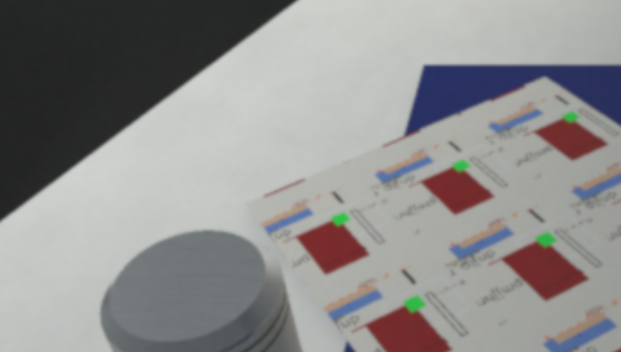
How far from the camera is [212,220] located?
49.0 cm

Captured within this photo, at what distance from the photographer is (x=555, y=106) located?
0.52 m

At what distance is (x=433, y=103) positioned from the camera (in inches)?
21.43

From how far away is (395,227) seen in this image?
1.494 feet

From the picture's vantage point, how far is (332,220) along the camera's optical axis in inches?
18.45

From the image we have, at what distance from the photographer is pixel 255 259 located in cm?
25.0

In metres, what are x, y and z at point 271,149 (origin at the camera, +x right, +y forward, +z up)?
(-0.023, 0.535, 0.015)

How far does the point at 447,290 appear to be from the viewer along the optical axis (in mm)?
412

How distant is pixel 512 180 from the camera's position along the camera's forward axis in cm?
47.1

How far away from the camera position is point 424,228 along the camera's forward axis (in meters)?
0.45
